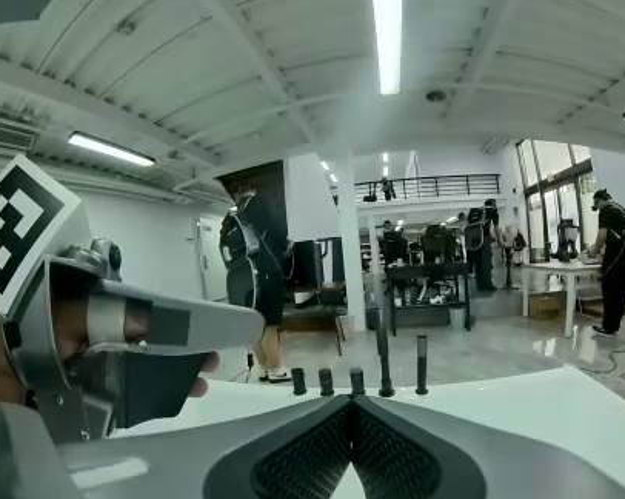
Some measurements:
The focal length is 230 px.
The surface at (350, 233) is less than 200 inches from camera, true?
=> yes
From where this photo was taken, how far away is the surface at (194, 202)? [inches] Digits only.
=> 210.7
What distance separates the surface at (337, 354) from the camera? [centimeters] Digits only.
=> 232.0
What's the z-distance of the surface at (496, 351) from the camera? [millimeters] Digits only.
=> 1670
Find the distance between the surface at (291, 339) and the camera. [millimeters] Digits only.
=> 3035
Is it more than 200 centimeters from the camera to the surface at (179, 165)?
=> yes
